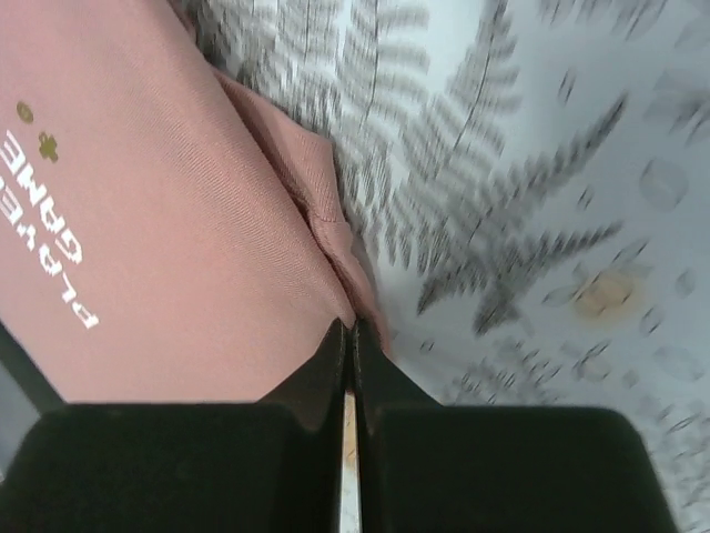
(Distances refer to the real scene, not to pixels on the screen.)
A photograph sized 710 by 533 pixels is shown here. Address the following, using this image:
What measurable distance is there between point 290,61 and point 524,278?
0.091 m

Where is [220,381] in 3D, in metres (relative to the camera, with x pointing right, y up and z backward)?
(-0.053, -0.043, -0.171)

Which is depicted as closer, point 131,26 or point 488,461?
point 488,461

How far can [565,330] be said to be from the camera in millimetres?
117

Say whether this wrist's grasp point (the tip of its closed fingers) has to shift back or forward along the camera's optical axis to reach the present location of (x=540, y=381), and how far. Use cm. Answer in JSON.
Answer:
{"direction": "back", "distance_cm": 2.2}

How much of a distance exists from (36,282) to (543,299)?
207mm

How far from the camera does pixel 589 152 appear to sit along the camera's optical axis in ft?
0.321

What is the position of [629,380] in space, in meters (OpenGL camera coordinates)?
(0.072, -0.029, -0.114)

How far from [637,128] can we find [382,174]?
0.063 metres

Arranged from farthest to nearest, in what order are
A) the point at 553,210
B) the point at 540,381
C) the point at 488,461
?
the point at 540,381, the point at 553,210, the point at 488,461

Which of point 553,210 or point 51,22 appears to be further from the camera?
point 51,22

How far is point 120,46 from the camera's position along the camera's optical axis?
0.421ft

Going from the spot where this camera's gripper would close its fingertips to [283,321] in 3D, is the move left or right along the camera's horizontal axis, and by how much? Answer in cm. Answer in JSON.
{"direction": "left", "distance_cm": 2.3}

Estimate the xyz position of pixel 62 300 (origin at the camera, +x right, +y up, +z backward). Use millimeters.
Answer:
(-129, -13, -190)

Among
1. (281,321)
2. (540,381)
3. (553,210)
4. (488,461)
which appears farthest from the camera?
(281,321)

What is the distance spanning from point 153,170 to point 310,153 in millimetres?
54

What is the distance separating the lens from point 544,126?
10.0cm

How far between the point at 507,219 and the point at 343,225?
0.161 ft

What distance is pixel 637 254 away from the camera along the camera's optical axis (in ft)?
0.332

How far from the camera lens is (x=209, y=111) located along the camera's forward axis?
0.126 meters

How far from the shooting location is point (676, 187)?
92 mm

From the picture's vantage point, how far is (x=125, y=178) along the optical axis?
0.148 m

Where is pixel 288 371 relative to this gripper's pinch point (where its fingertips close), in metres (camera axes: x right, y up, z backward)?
(-0.022, -0.017, -0.007)

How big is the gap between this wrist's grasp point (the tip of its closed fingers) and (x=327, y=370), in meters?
0.052

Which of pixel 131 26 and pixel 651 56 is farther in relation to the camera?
pixel 131 26

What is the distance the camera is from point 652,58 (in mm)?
86
